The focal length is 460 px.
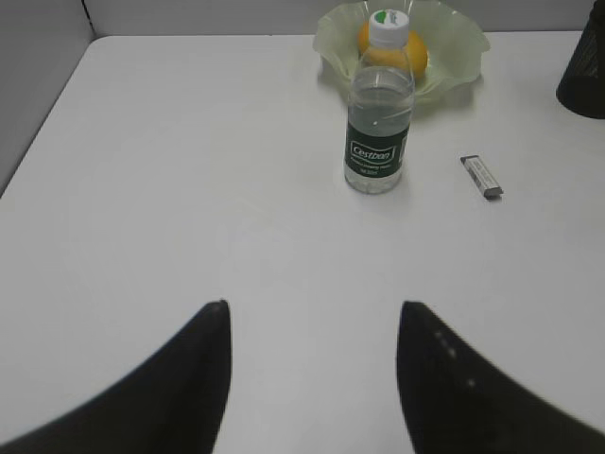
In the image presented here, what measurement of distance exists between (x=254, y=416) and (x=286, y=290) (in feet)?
0.344

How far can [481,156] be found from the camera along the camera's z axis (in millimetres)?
511

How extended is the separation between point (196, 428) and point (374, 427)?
0.884 feet

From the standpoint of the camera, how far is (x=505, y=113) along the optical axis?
1.839 feet

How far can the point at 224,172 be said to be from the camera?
1.631ft

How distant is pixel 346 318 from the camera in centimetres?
38.2

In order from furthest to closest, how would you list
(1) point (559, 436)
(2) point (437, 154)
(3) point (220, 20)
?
(3) point (220, 20)
(2) point (437, 154)
(1) point (559, 436)

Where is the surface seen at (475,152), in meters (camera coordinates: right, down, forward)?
(0.190, -0.065, 0.515)

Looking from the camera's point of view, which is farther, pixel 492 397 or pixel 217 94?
pixel 217 94

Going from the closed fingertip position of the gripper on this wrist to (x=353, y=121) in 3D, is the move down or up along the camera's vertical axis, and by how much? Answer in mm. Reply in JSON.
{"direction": "up", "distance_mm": 117}

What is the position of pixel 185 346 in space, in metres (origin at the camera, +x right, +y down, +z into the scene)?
(-0.023, 0.027, 0.093)

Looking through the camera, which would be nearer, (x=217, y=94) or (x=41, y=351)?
(x=41, y=351)

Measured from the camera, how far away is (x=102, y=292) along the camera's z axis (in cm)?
40.0

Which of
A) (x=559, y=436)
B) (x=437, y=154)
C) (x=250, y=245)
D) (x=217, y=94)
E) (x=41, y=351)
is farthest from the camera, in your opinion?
(x=217, y=94)

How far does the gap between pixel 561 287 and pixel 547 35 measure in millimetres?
443

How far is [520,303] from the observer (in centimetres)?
39.1

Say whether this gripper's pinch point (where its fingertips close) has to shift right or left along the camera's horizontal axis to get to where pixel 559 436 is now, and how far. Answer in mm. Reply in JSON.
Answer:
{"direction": "right", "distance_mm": 32}

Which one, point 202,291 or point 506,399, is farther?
point 202,291

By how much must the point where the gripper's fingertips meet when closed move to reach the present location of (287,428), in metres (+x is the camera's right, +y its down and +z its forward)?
(-0.013, 0.116, 0.206)

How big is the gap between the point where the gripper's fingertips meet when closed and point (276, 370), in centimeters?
25.0

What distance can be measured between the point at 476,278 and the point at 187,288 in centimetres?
25.1

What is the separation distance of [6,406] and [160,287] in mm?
135

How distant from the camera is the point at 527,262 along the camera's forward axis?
0.418 meters

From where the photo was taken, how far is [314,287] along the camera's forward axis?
403mm

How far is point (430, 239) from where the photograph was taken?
43.6cm

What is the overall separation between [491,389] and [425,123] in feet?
1.649

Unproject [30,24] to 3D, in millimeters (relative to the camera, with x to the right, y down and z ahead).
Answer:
(-304, -209, 524)
